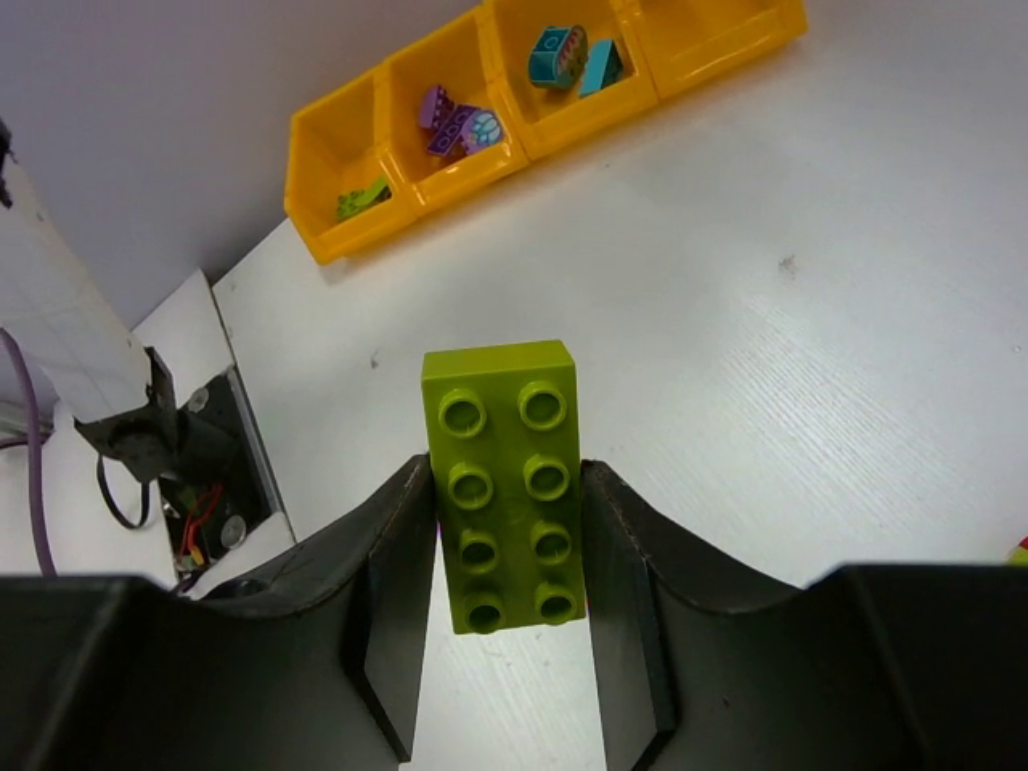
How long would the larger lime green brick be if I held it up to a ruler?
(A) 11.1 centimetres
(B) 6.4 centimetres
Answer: B
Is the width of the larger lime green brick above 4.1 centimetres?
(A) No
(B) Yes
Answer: A
